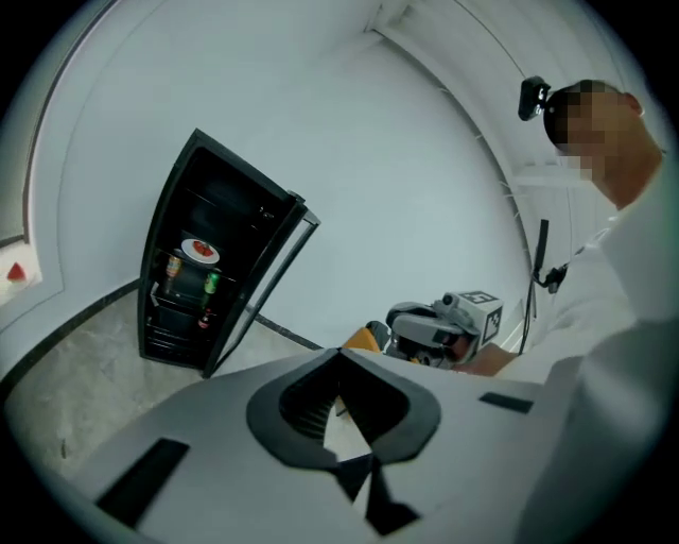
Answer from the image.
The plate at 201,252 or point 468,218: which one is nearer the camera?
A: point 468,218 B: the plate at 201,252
B: the plate at 201,252
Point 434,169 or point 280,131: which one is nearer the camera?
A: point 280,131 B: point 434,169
A: point 280,131
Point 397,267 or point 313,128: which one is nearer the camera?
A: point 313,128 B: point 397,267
A: point 313,128
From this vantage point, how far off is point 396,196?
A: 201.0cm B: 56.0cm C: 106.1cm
C: 106.1cm
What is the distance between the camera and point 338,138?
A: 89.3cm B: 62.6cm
A: 89.3cm
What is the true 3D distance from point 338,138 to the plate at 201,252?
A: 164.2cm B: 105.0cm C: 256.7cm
B: 105.0cm
